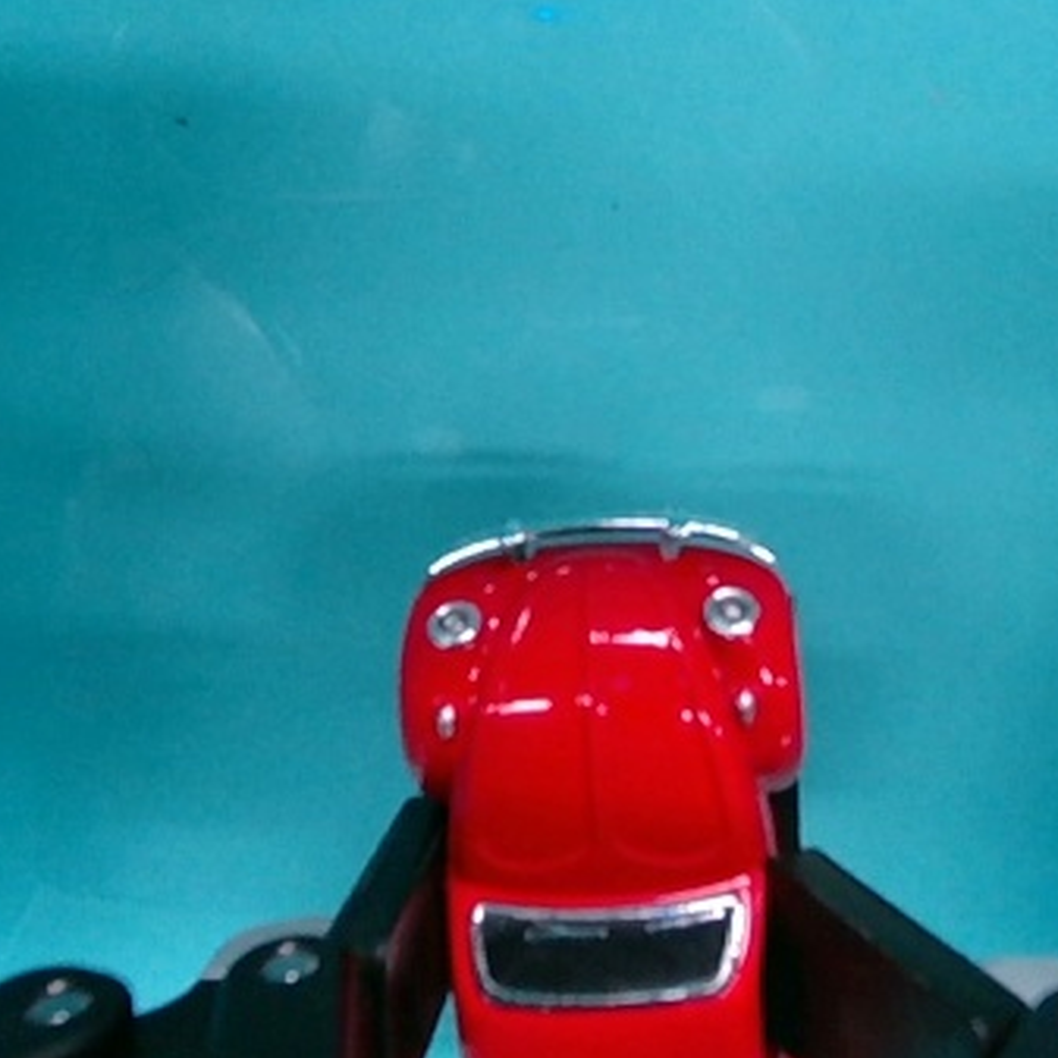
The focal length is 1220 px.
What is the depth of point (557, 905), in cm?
12.6
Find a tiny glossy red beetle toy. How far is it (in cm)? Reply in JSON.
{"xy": [601, 670], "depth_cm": 13.4}
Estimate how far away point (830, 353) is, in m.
0.18
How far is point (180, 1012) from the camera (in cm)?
11.7
